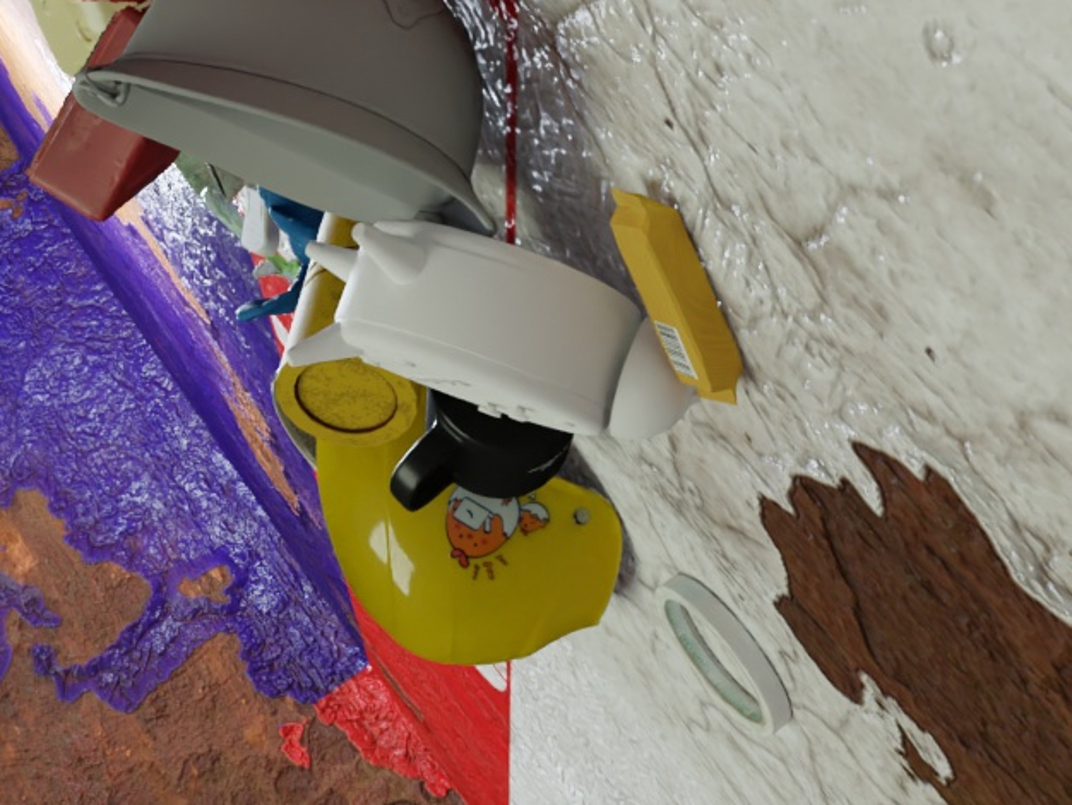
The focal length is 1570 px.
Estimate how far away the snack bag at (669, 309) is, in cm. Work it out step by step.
Edges: (634, 193), (727, 403)
Physical span: about 8.9 cm
Span in the image = sqrt((727 - 634)^2 + (403 - 193)^2) = 230 px
Distance from the camera = focal length * physical span / span in the image = 1570 * 8.9 / 230 = 60.8 cm
